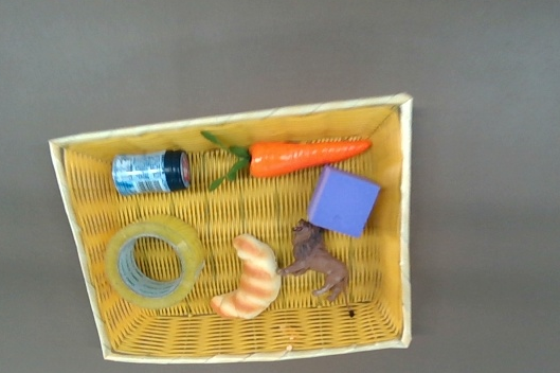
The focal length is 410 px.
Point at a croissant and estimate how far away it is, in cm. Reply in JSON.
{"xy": [257, 289], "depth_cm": 51.3}
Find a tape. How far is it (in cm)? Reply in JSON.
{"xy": [149, 292], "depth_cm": 50.4}
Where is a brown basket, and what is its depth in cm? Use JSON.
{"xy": [300, 326], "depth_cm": 53.7}
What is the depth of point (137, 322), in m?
0.555
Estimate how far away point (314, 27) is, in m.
0.459
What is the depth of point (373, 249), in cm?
52.0
